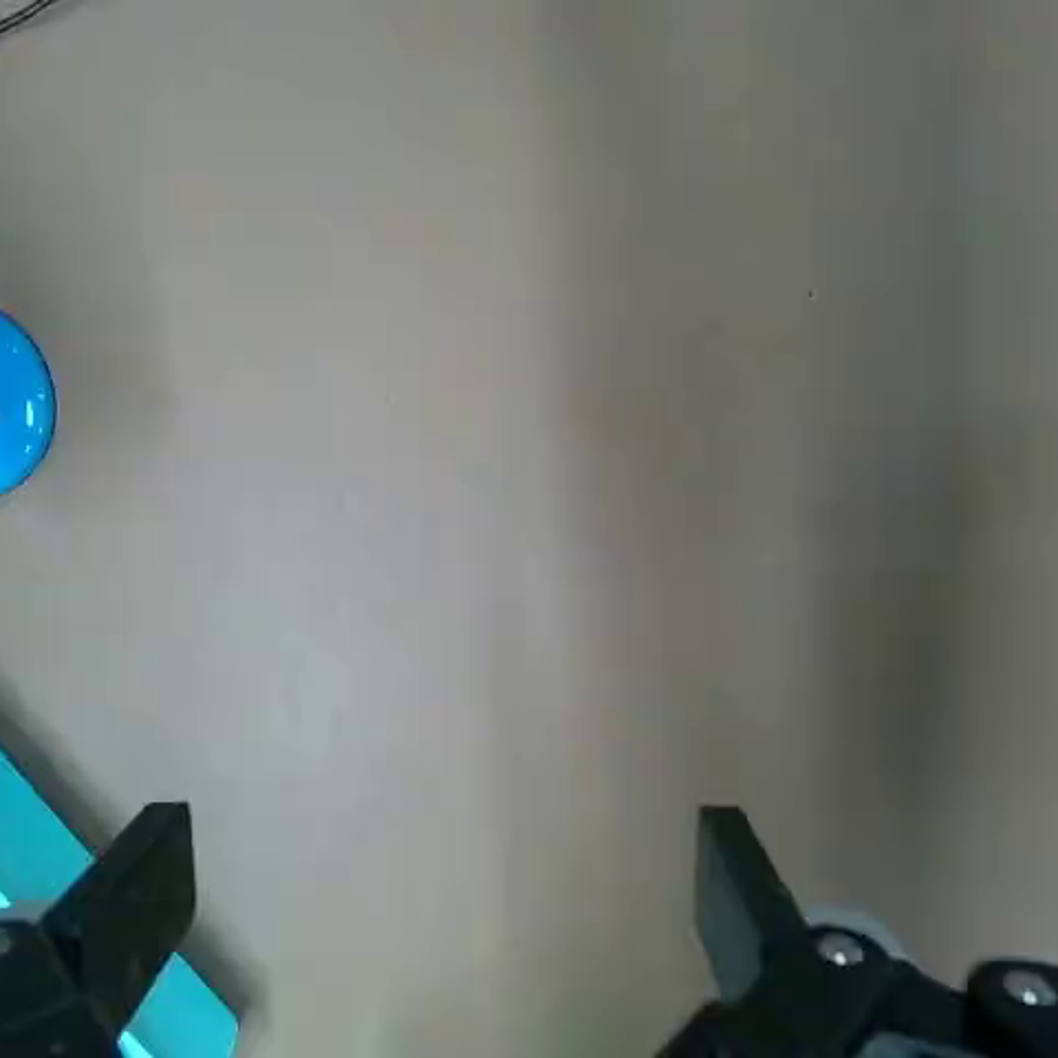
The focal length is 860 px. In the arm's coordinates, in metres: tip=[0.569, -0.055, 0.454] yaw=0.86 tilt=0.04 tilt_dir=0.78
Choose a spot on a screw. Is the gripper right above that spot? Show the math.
Screw: pixel (1023, 986)
Going straight down, the gripper lands at: (467, 529)
Error right in the picture ≈ 0.062 m
Error up in the picture ≈ 0.012 m, ignoring height (the point only appears below the landing spot because of the viewpoint)
Picture right, in the arm's axes = (cos(yaw), sin(yaw)) = (cos(0.86), sin(0.86)) = (0.652, 0.758)
Picture up, in the arm's axes = (-sin(yaw), cos(yaw)) = (-0.758, 0.652)
Move = error right × picture right + error up × picture up = 0.062 × (0.652, 0.758) + 0.012 × (-0.758, 0.652) = (0.031, 0.055) m
Goal = tip + move = (0.569, -0.055) + (0.031, 0.055) = (0.600, 0.000) m
Length of the move = √(0.031² + 0.055²) = 0.063 m
Lined up (within 0.02 m)? 0.063 ≥ 0.02, so no
